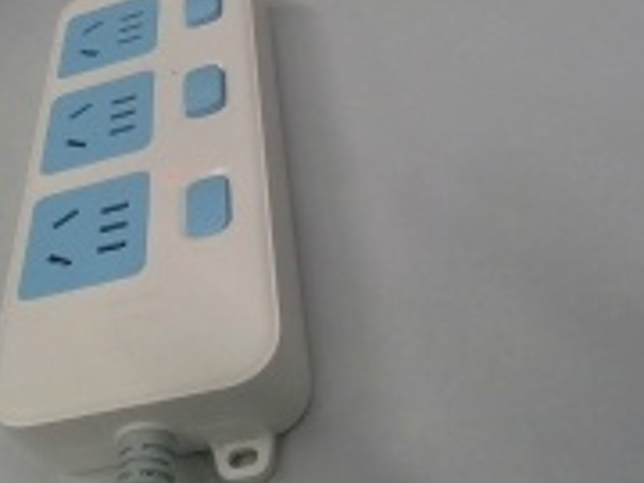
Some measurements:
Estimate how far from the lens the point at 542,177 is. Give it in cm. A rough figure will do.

21 cm

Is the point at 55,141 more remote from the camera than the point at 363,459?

yes

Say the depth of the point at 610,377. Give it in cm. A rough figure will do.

17 cm

